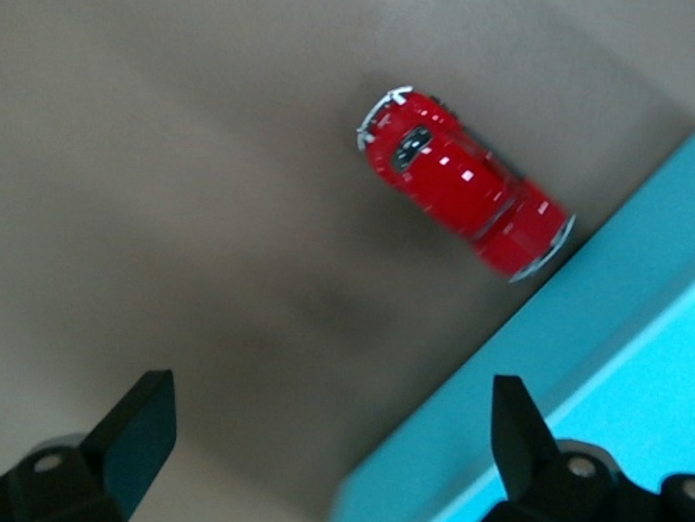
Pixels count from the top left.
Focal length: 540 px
Compute the depth of the toy in camera coordinates. Tell me briefly.
241 mm from the camera.
To grasp the toy, what opening width is needed? Tell me briefly.
Just about 44 mm.
How big is the toy along its longest side? Tell me briefly.
Looks like 114 mm.
